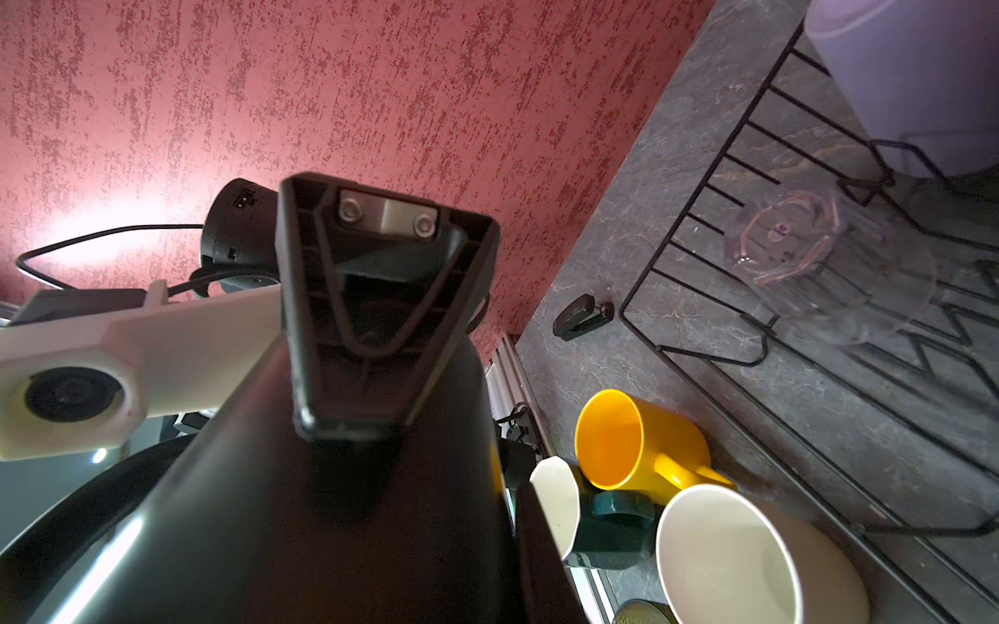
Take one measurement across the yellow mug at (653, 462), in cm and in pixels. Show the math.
Physical size ≈ 7.4 cm
Opposite edges: (642, 492), (672, 412)
Apparent size = sqrt((672 - 642)^2 + (492 - 412)^2) = 85 px
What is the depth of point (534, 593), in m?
0.061
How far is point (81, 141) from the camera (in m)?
0.515
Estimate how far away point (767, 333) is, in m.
0.303
